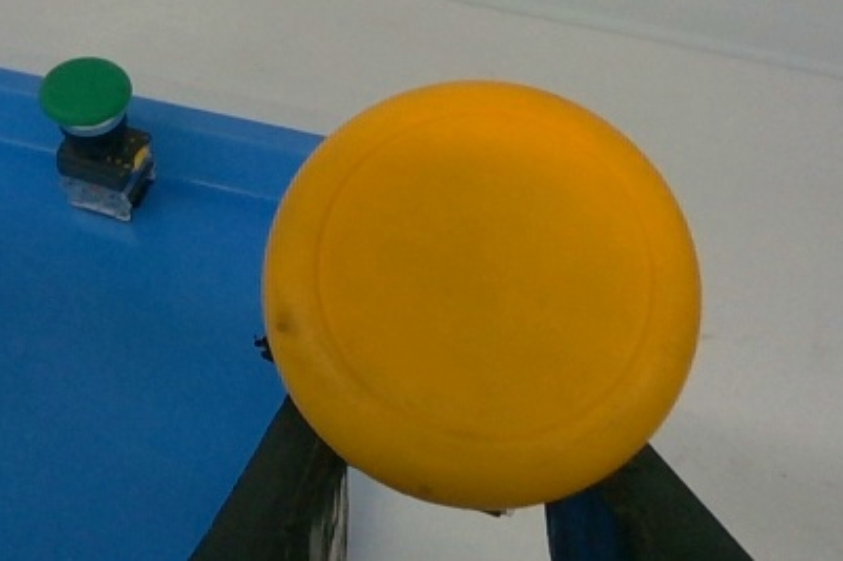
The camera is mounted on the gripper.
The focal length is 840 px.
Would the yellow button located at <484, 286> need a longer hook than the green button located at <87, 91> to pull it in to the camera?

No

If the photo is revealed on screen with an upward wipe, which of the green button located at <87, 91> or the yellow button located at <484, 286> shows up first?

The yellow button

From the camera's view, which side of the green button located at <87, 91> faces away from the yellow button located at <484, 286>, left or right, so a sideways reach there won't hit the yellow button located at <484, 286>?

Left

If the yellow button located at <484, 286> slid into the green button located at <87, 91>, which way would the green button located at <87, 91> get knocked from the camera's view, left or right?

Left

